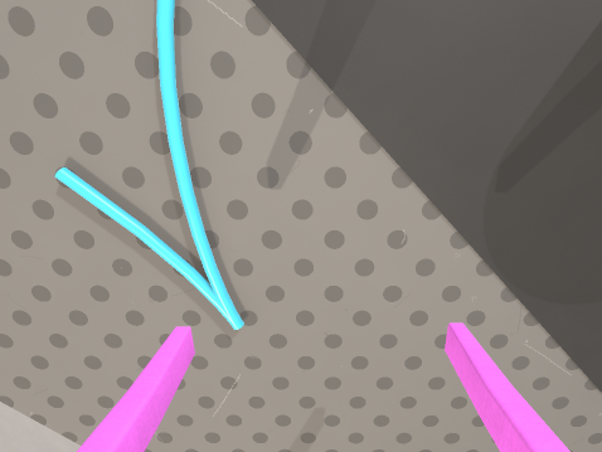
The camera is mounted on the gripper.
Q: how far sideways is point <549, 379> from the tool tip
[1] left: 12 cm [2] right: 12 cm
A: [2]
Q: How far to the left or right of where the gripper is pointing is point <587, 228>?
[1] left: 11 cm [2] right: 11 cm
A: [2]
Q: Before grasping point <47, 354>, what lateral and vertical alignment move is needed?
[1] left: 14 cm, up: 5 cm [2] right: 14 cm, up: 5 cm [3] right: 14 cm, down: 5 cm [4] left: 14 cm, down: 5 cm
A: [4]
Q: In the gripper frame, how far must I translate up or down so I'm aligned with point <549, 379>?
[1] up: 6 cm [2] down: 6 cm
A: [2]
Q: How far away along the pointing direction is point <47, 354> from the gripper fingertips?
[1] 6 cm [2] 3 cm
A: [1]
